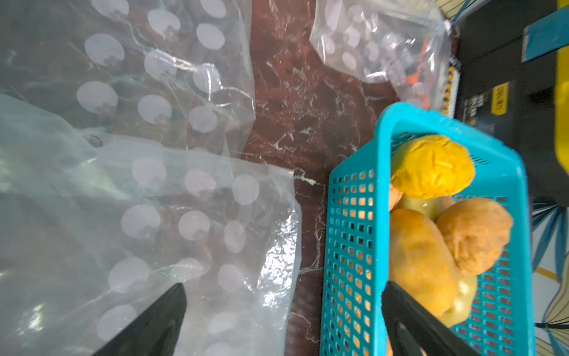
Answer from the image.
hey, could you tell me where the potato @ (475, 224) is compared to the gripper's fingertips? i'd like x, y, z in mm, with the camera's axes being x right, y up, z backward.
[190, 7, -102]
